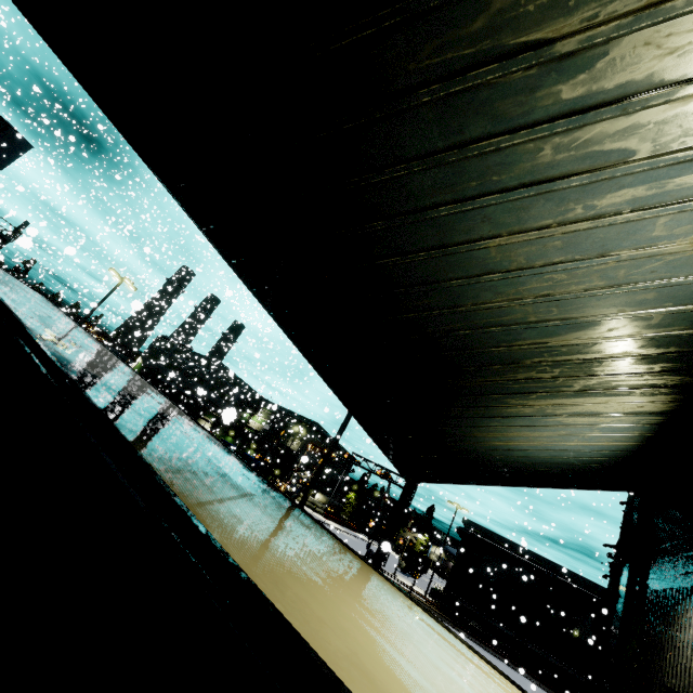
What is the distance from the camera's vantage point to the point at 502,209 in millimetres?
3098

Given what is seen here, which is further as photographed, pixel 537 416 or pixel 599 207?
pixel 537 416

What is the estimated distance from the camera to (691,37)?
2049 mm

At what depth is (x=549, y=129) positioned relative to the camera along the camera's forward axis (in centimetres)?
253

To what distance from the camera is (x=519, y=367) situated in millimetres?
5148

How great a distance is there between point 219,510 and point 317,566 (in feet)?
2.44

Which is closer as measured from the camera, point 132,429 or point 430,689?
point 430,689

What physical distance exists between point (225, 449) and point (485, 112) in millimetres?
4562

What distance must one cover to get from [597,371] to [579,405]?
3.71 ft

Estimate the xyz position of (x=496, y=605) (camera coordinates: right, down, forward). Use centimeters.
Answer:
(1364, 2359, 3152)

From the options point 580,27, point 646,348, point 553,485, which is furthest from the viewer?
point 553,485

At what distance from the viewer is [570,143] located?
2594 mm

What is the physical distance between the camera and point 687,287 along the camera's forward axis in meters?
3.56

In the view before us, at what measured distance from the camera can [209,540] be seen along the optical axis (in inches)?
53.1

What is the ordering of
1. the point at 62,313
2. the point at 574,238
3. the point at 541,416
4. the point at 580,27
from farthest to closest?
the point at 62,313 → the point at 541,416 → the point at 574,238 → the point at 580,27

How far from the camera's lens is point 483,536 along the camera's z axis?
49.7 meters

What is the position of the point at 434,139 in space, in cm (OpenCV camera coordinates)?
(68, -161, 269)

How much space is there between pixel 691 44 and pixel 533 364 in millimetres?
3664

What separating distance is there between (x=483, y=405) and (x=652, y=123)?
4699 millimetres

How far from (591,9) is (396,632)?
373 cm

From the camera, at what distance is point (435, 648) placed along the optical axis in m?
2.19

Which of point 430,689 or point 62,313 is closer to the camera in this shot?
point 430,689

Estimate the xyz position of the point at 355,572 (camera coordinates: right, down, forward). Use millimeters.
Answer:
(73, 1791, 2748)
